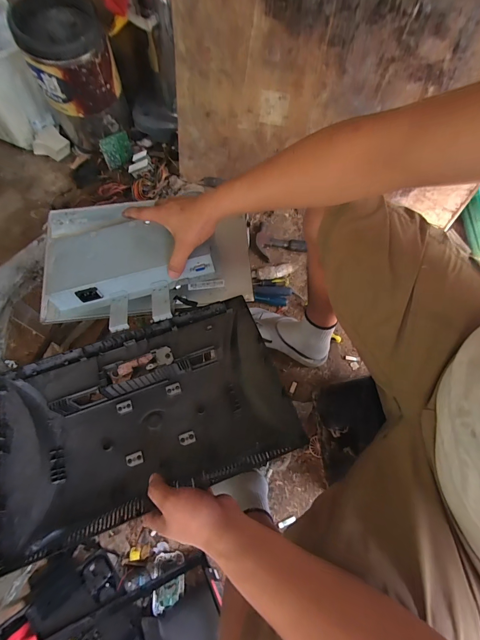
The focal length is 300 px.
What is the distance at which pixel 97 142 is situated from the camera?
108.6cm

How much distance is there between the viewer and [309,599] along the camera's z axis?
254 millimetres

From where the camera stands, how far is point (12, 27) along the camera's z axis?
797 mm

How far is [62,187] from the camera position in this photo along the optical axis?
3.487 ft

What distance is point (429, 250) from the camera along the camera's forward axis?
15.22 inches

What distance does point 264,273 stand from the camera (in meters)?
0.900

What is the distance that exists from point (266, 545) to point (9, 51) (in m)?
1.408

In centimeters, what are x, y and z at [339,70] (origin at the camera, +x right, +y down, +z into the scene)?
(25.2, -63.4, 75.6)

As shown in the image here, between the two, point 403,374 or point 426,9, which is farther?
point 426,9

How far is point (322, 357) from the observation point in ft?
2.615

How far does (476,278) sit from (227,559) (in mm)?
437

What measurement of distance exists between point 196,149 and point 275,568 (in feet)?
3.574

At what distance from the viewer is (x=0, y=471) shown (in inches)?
14.49

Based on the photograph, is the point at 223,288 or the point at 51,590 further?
the point at 51,590

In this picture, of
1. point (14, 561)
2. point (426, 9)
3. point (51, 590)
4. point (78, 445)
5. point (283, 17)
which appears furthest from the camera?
point (283, 17)

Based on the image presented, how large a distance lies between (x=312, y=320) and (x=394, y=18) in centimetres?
70.7

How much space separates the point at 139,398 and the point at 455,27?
997 millimetres

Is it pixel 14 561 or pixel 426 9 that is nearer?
pixel 14 561

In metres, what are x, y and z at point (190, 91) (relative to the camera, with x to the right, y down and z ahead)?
(-0.151, -0.702, 0.912)

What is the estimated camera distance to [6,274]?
20.68 inches

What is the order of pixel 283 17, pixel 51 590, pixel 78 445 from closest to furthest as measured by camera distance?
pixel 78 445, pixel 51 590, pixel 283 17

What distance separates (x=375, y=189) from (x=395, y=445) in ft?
1.016

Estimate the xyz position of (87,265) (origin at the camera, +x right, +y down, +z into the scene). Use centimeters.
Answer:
(-23.4, -8.3, 45.6)
